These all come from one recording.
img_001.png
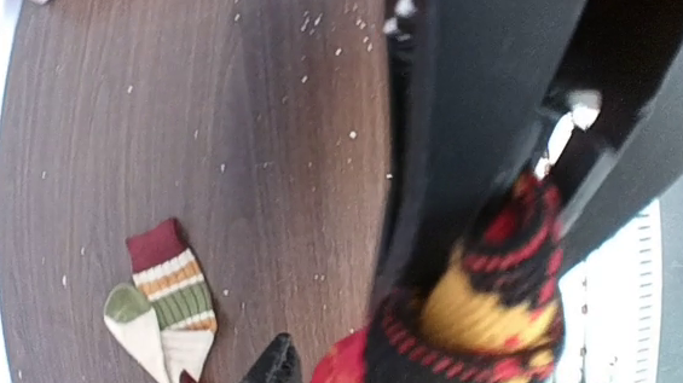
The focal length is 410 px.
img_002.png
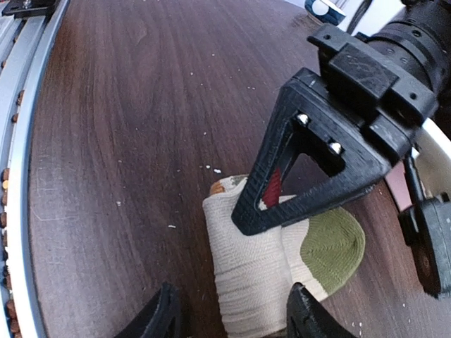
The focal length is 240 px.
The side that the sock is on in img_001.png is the left.
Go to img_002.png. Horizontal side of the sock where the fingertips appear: left
